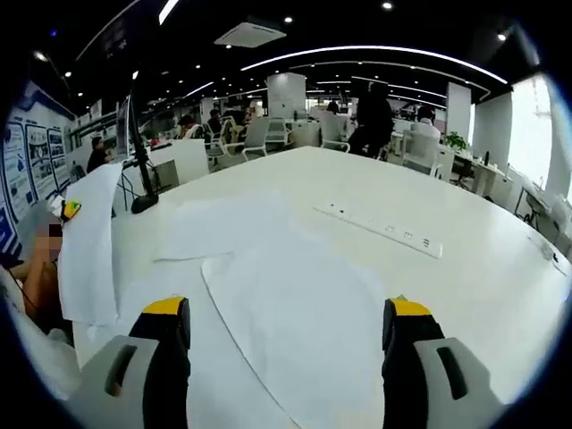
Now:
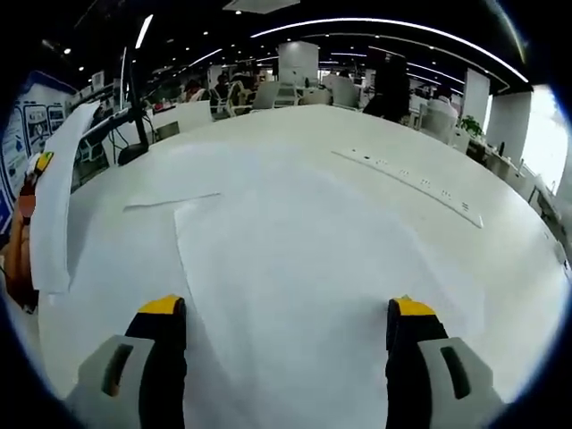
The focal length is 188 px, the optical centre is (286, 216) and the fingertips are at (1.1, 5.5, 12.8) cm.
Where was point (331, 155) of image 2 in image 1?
[313, 211]
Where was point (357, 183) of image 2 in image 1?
[332, 237]
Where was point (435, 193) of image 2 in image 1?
[398, 236]
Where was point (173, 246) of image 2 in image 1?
[207, 295]
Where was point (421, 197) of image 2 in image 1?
[385, 243]
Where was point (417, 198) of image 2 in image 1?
[382, 245]
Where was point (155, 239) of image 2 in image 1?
[189, 288]
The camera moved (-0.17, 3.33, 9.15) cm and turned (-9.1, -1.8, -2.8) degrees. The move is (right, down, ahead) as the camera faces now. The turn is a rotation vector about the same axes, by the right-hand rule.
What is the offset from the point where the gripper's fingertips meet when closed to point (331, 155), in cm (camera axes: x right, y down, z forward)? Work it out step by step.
In image 1: (313, 211)
Lens distortion: too large to triangulate
Depth ≈ 29.8 cm
Right of the camera ≈ 7.5 cm
Down from the camera ≈ -10.4 cm
From the fingertips = (right, down, depth) - fingertips = (7.5, -10.4, 29.8) - (1.1, 5.5, 12.8) = (6.4, -15.9, 17.0) cm
Would the fingertips close on that exact spot? no
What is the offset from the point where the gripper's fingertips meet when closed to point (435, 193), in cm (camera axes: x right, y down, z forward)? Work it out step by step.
In image 1: (398, 236)
Lens distortion: too large to triangulate
Depth ≈ 22.1 cm
Right of the camera ≈ 23.0 cm
Down from the camera ≈ -3.6 cm
From the fingertips = (right, down, depth) - fingertips = (23.0, -3.6, 22.1) - (1.1, 5.5, 12.8) = (21.9, -9.1, 9.3) cm
Would the fingertips close on that exact spot? no
